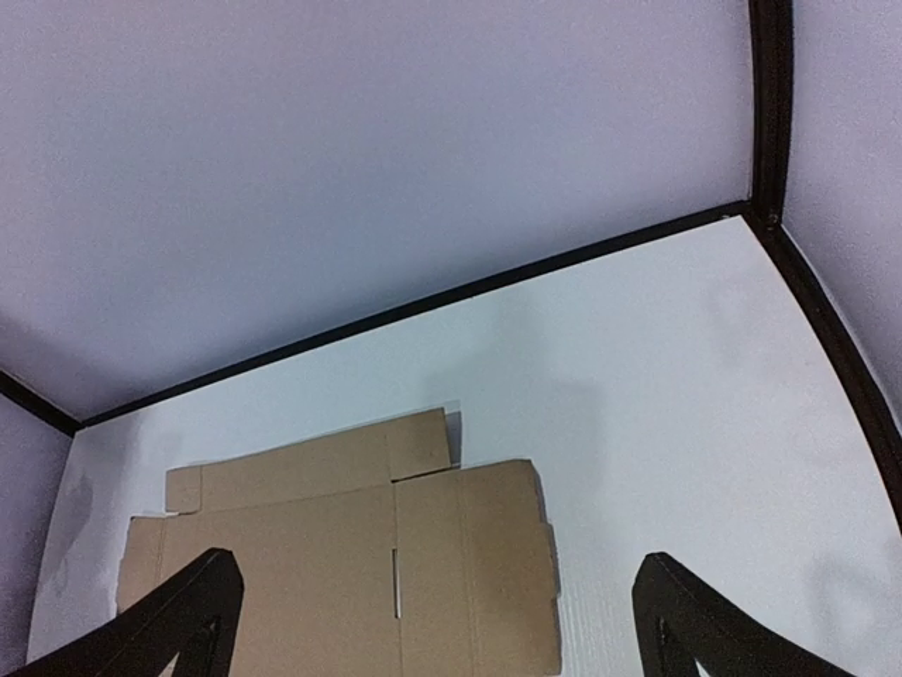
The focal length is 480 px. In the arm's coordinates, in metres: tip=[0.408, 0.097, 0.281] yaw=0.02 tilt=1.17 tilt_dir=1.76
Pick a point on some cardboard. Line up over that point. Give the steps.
Cardboard: at (389, 563)
Where the gripper would land: (584, 639)
Gap right in the image ≈ -0.152 m
Gap up in the image ≈ 0.075 m
Image right, in the arm's axes = (cos(yaw), sin(yaw)) = (cos(0.02), sin(0.02)) = (1.000, 0.020)
Image up, in the arm's axes = (-sin(yaw), cos(yaw)) = (-0.020, 1.000)
Move = gap right × image right + gap up × image up = -0.152 × (1.000, 0.020) + 0.075 × (-0.020, 1.000) = (-0.153, 0.072) m
New position = tip + move = (0.408, 0.097) + (-0.153, 0.072) = (0.255, 0.169) m
Distance to move = √((-0.153)² + 0.072²) = 0.169 m
Lined up already (within 0.02 m)? 0.169 ≥ 0.02, so no
